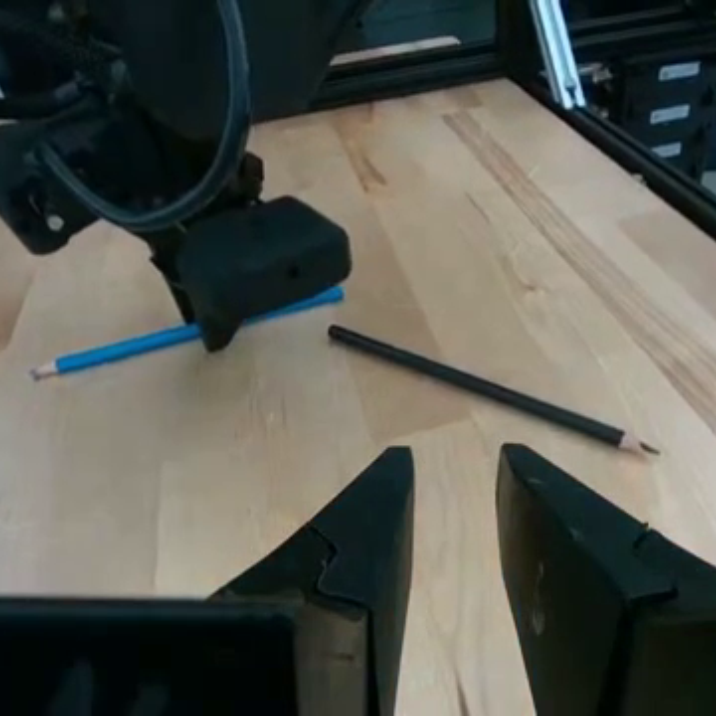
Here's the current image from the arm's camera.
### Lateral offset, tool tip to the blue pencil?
Close to 13.2 cm to the left.

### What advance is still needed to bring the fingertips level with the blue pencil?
24.0 cm or so.

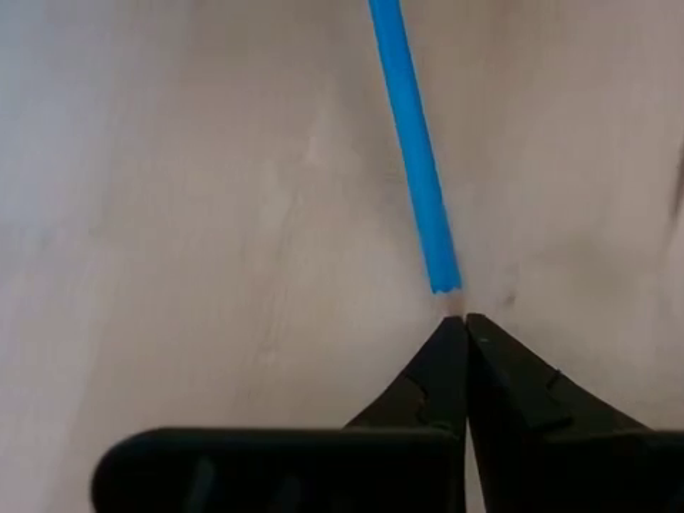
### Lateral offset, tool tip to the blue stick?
Close to 0.6 cm to the left.

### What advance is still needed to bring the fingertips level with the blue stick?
0.7 cm or so.

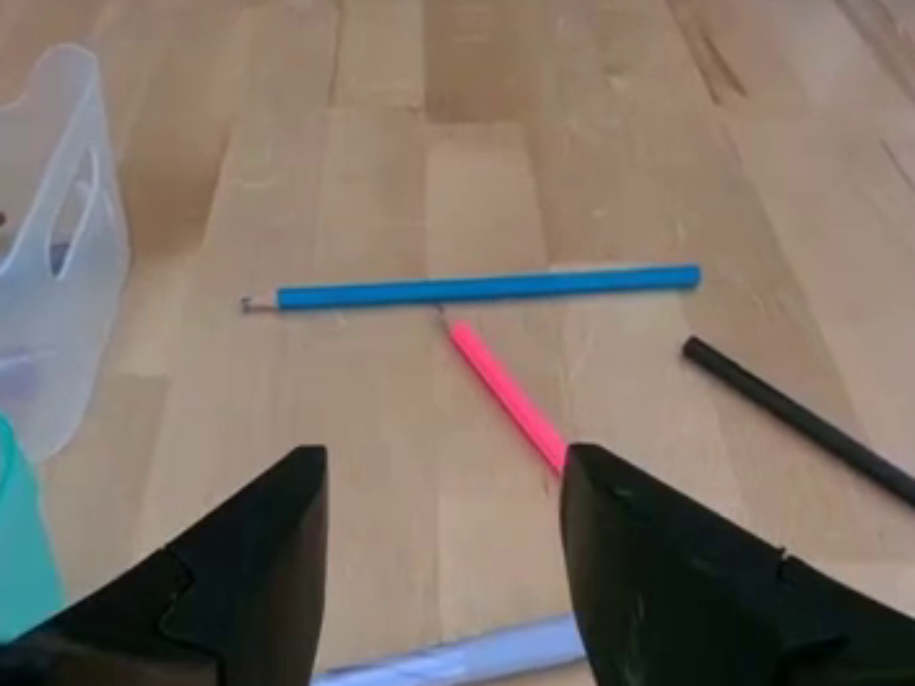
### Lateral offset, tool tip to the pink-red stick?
Close to 4.3 cm to the right.

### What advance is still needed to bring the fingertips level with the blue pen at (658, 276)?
21.1 cm or so.

